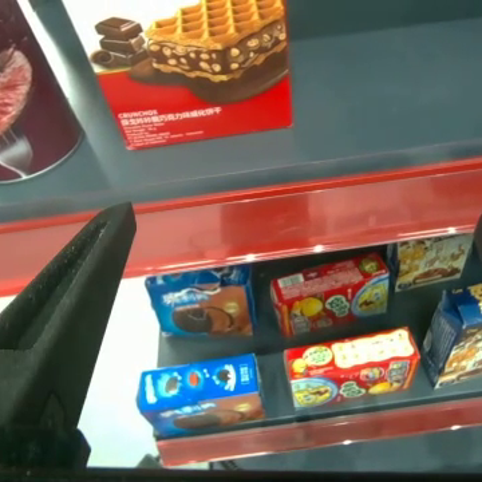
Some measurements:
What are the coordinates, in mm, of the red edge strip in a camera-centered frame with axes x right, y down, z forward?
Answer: (149, 200, 494)
